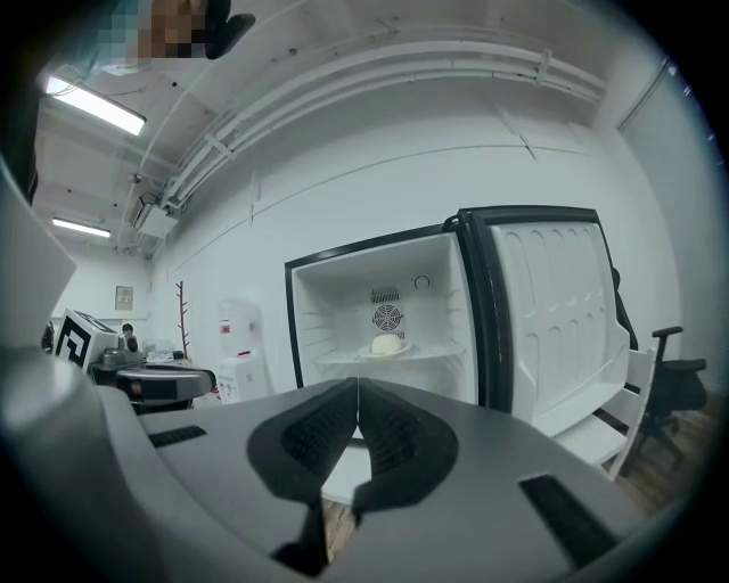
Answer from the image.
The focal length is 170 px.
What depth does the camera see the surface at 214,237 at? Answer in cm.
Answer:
Roughly 155.5cm from the viewpoint.
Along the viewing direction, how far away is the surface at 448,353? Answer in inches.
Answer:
Depth: 12.6in.
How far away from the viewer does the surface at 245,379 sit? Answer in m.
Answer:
Approximately 1.006m.
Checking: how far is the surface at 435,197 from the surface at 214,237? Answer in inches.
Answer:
It's about 86.2in.
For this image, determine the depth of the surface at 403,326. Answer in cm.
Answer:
Roughly 50.8cm from the viewpoint.
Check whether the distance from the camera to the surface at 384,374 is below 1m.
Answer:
yes
